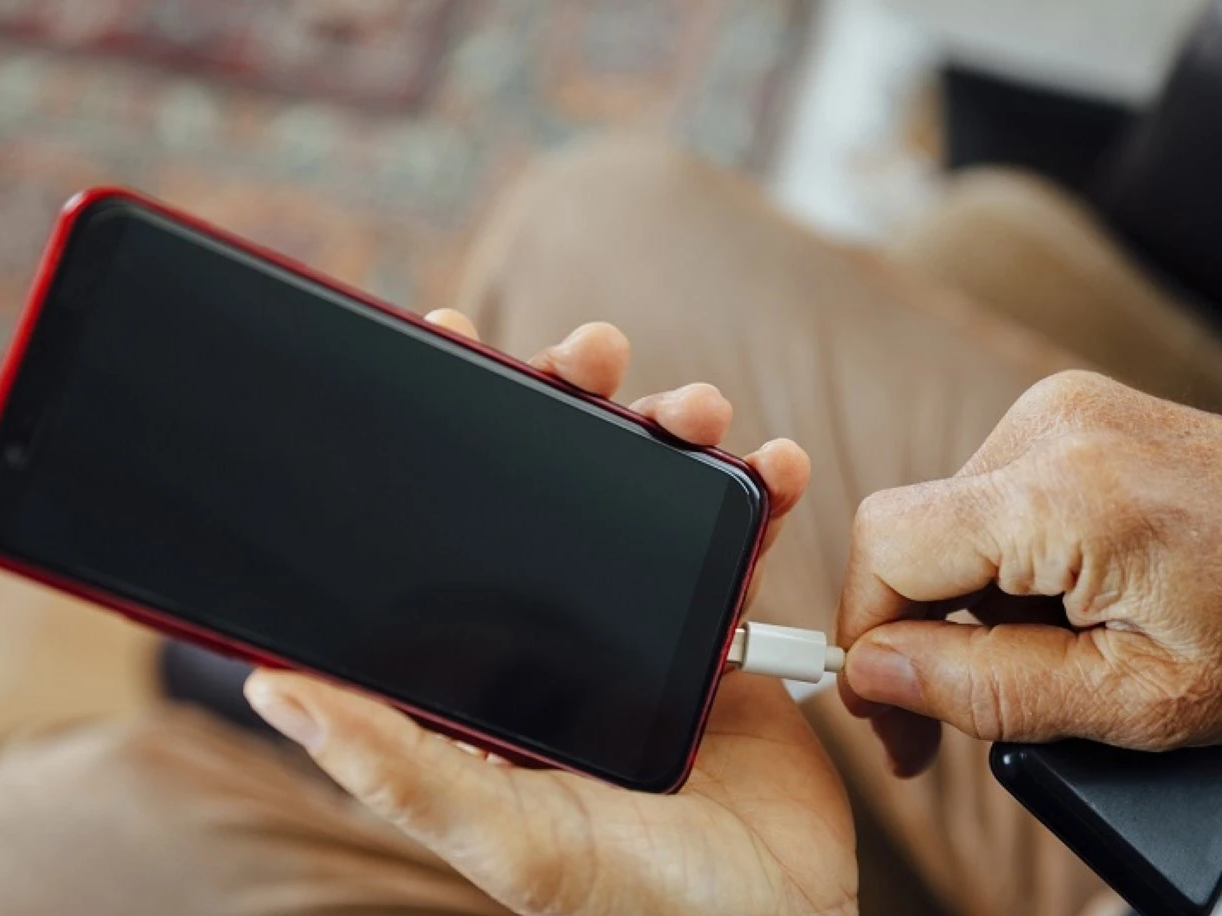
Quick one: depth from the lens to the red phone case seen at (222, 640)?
That's 29.4 centimetres.

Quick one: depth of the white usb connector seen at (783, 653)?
That's 31.9 centimetres.

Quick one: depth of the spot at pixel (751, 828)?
That's 31.8 centimetres.

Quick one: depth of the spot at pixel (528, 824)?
That's 28.5 centimetres.

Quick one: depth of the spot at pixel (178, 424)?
That's 29.1 centimetres.

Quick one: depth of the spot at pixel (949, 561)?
That's 30.2 centimetres.

